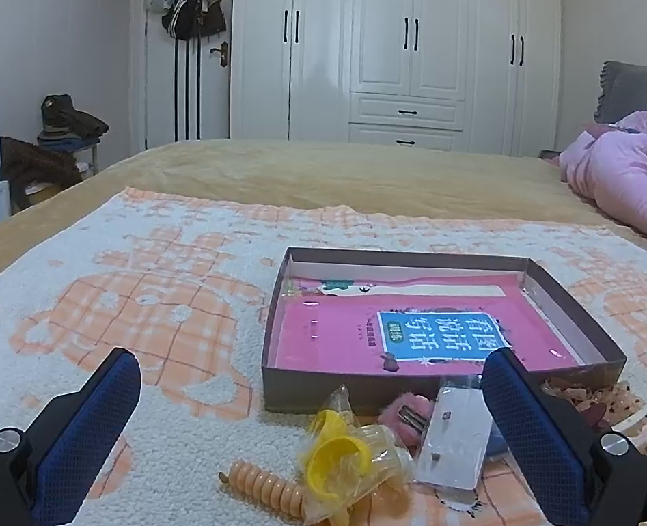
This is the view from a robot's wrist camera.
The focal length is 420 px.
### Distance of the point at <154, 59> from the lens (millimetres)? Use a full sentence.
Seen from the camera, the point at <154, 59> lies at a depth of 2888 mm.

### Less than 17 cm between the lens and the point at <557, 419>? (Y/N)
Y

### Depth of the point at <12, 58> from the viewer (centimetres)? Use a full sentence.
The range from the camera to the point at <12, 58> is 151.5 cm.

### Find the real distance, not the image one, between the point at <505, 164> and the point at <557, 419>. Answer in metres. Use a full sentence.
The point at <505, 164> and the point at <557, 419> sit about 1.682 m from each other.

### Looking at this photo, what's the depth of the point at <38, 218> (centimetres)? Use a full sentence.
The point at <38, 218> sits 61.7 cm from the camera.

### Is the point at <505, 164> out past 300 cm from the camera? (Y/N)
N

